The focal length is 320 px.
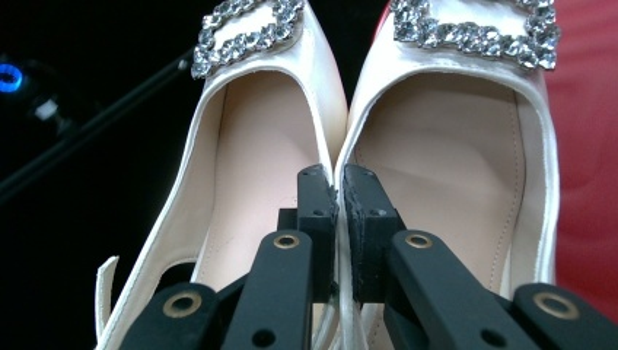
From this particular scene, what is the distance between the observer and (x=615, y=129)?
0.865 ft

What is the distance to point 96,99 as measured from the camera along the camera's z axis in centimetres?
82.8

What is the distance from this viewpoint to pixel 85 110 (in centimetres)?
81.2

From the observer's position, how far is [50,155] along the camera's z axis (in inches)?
29.70

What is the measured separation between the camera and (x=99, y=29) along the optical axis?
0.806m

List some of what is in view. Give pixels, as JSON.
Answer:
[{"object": "rhinestone buckle", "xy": [244, 28]}]

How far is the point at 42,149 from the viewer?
0.768 metres

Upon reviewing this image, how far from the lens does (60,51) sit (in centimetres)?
76.7

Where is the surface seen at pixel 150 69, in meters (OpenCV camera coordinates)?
(-0.453, -0.304, 0.908)

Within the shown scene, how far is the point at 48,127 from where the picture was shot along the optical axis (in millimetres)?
770
